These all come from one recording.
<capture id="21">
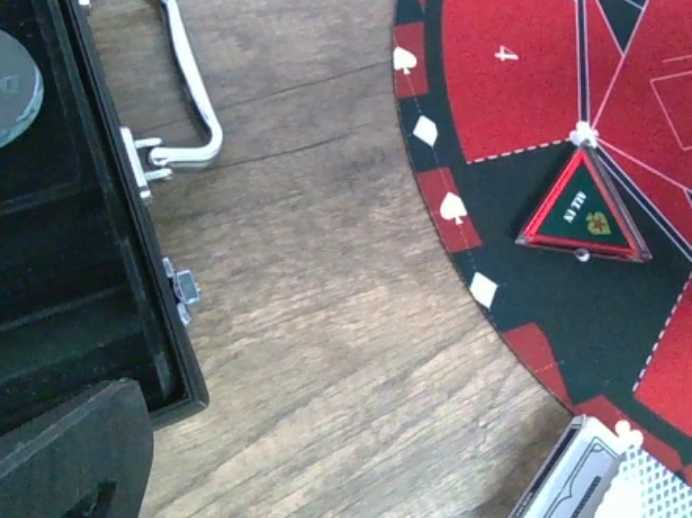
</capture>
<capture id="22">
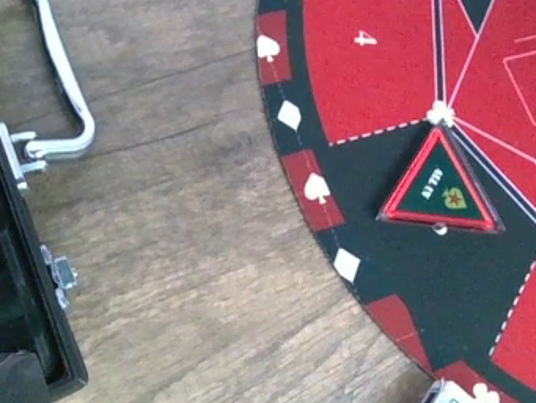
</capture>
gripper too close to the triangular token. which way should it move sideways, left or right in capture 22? left
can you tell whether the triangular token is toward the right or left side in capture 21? right
